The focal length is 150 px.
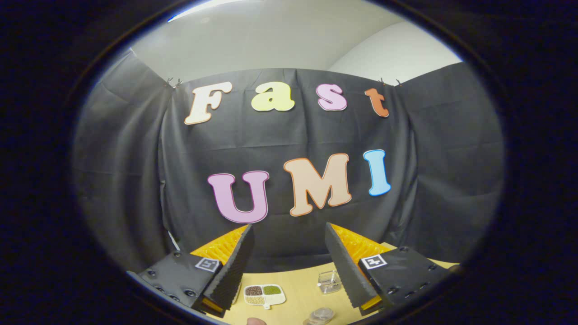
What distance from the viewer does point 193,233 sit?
0.55 m

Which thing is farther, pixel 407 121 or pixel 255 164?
pixel 407 121

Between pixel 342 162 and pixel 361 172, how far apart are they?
0.14 m

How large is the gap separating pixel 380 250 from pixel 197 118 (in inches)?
33.88

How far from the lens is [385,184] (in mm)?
764

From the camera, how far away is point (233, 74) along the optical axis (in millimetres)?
684

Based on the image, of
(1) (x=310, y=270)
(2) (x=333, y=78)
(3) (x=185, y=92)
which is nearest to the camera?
(1) (x=310, y=270)

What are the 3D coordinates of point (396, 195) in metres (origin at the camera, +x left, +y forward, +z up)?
(-0.650, 0.762, -0.196)

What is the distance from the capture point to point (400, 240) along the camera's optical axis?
75.1cm

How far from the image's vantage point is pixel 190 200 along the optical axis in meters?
0.57

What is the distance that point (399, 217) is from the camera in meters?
0.79

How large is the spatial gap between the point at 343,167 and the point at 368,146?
23.7 centimetres

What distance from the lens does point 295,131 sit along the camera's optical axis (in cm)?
70.6

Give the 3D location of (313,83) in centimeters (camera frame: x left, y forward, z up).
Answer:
(-12.2, 77.6, 60.8)

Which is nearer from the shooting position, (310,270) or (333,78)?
(310,270)

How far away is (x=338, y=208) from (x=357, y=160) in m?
0.31

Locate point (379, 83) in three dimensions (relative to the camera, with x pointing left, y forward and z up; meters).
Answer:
(-0.781, 0.952, 0.876)

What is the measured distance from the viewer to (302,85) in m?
0.76

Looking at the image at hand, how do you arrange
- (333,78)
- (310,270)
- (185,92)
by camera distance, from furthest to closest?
(333,78)
(185,92)
(310,270)

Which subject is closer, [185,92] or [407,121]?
[185,92]

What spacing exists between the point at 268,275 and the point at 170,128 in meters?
0.99

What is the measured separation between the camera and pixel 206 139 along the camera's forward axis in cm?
62.1

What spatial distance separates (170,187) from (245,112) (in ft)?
1.92
